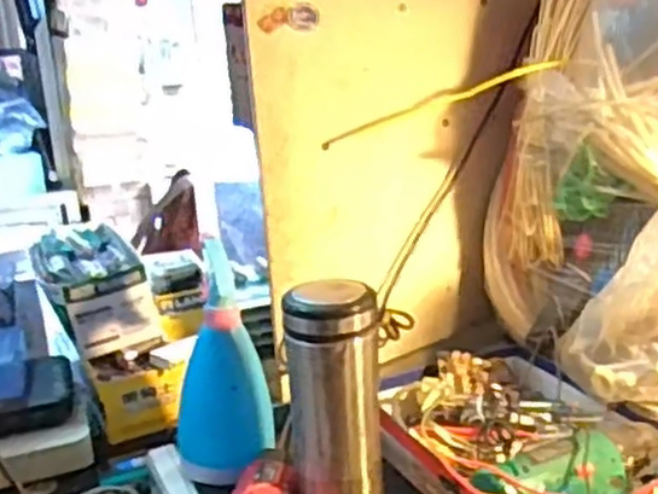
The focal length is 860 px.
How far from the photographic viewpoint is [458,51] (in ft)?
2.904

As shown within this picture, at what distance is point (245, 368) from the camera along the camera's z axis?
0.761 m

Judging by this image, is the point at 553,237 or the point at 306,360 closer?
the point at 306,360

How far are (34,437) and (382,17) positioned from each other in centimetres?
50.6

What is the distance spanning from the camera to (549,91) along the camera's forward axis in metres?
0.808

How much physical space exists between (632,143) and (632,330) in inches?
6.83

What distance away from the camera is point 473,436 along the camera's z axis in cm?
73.6

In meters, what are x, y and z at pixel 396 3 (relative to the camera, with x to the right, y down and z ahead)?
(0.068, -0.236, 0.831)

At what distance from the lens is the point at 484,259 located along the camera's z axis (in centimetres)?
94.5

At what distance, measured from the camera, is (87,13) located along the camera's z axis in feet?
9.193

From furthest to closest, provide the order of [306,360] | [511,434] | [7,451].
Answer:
1. [7,451]
2. [511,434]
3. [306,360]

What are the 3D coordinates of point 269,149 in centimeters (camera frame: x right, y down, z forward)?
(-5.1, -8.8, 79.2)

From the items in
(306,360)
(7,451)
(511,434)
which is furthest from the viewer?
(7,451)

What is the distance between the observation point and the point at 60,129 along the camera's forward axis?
283.7 cm

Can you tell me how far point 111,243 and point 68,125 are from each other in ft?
6.544

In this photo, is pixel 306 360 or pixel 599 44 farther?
pixel 599 44

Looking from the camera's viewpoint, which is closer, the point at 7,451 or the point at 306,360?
the point at 306,360

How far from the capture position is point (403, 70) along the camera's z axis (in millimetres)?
857

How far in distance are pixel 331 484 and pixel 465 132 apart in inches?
16.35

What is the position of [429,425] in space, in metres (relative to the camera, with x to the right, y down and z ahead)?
(0.091, 0.160, 0.760)

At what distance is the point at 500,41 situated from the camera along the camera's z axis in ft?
3.111

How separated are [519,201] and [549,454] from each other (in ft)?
1.089

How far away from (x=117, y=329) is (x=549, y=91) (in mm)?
474
